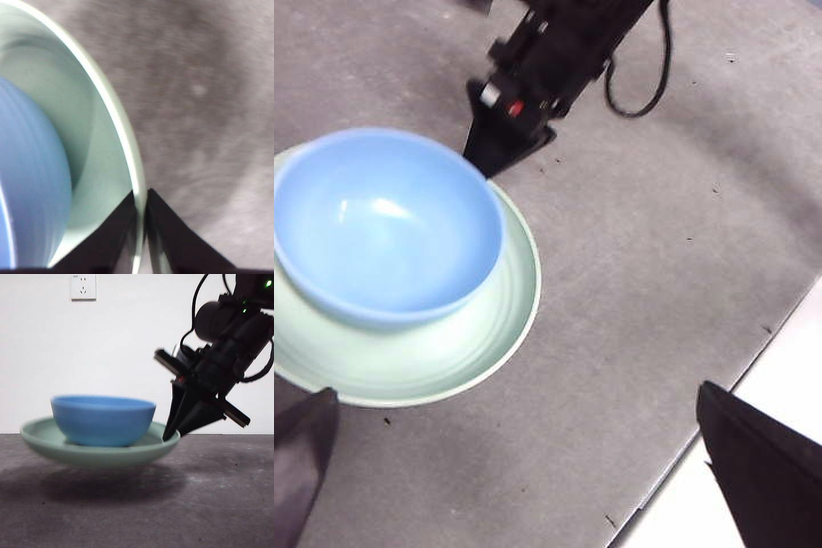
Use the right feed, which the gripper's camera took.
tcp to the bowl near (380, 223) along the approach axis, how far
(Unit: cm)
Close to 20.9 cm.
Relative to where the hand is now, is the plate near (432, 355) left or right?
I'm going with left.
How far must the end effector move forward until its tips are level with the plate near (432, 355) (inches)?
Looks like 6.3 in.
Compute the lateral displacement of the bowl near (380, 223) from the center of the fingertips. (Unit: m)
0.088 m to the left, approximately.
